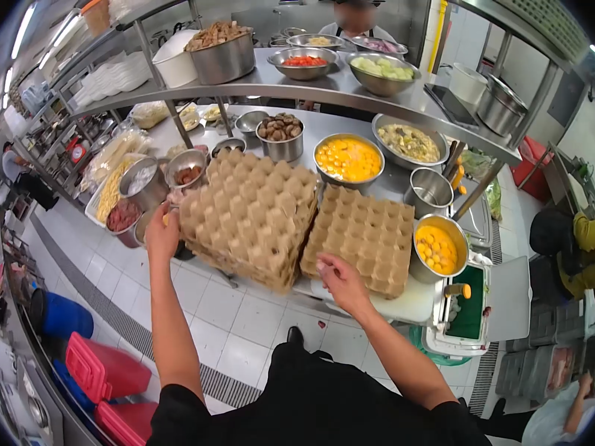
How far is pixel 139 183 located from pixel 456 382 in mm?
2240

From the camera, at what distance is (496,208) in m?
1.807

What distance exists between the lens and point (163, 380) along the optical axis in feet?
0.929

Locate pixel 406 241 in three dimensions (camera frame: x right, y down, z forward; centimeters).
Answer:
(31.9, 5.1, 61.6)

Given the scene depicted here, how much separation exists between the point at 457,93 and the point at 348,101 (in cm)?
37.7

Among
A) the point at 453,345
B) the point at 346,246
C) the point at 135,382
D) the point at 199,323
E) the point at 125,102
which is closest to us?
the point at 346,246

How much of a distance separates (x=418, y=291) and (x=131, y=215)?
1037 mm

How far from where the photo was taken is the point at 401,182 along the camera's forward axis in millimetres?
850

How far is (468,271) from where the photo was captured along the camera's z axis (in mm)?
914

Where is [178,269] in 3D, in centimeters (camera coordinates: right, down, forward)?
(-92.9, 35.9, 160.3)

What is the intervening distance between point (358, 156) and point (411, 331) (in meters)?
0.752

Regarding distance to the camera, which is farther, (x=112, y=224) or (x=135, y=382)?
(x=135, y=382)

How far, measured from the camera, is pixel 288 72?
16.78 inches

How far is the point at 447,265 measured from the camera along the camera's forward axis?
1.934 feet

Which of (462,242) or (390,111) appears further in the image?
(390,111)

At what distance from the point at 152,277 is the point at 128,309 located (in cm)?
159.2

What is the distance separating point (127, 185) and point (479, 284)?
1571 millimetres

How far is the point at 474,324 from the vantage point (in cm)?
74.7

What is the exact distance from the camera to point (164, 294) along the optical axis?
359 mm

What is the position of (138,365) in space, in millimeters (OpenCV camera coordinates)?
(-1009, 897, 978)

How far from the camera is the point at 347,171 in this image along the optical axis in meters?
0.754

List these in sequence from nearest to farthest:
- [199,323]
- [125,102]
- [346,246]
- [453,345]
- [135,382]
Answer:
[346,246] < [453,345] < [135,382] < [125,102] < [199,323]

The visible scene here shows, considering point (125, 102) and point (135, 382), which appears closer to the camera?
point (135, 382)
